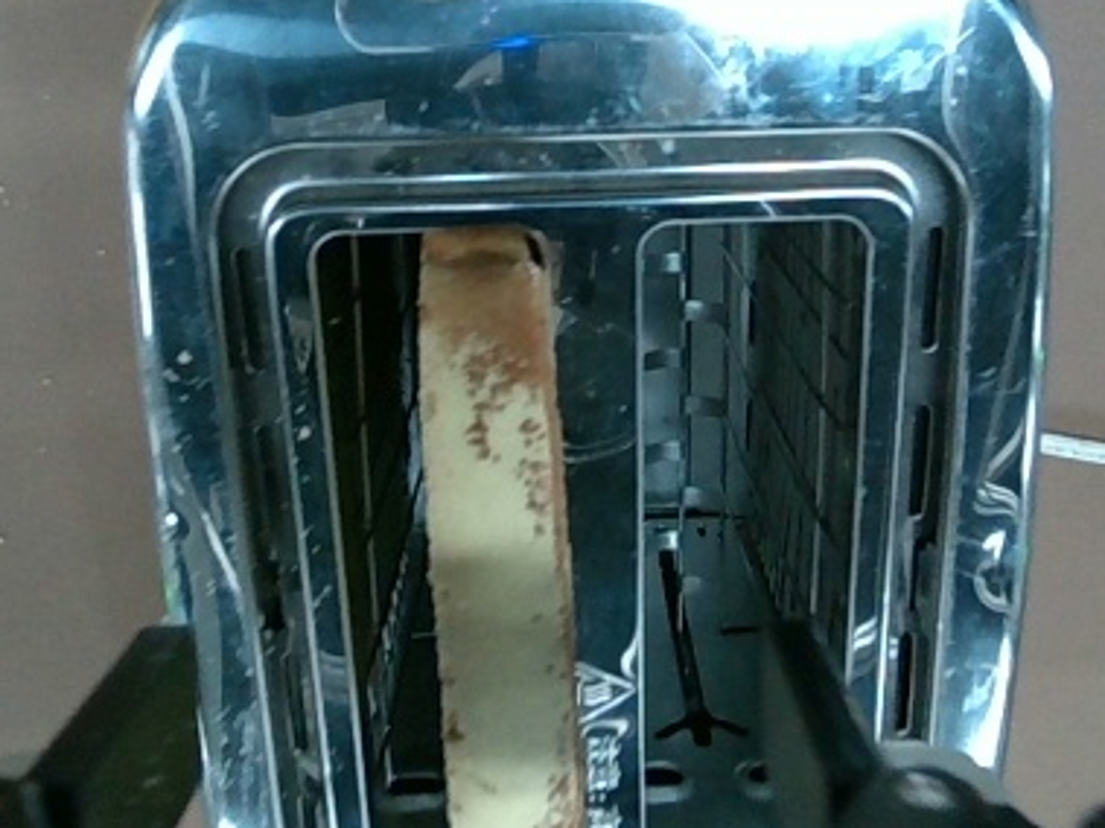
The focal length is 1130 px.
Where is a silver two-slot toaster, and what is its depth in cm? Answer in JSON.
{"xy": [744, 74], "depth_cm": 16.8}
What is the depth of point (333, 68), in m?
0.167
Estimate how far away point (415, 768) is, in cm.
23.1
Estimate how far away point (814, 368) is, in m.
0.224
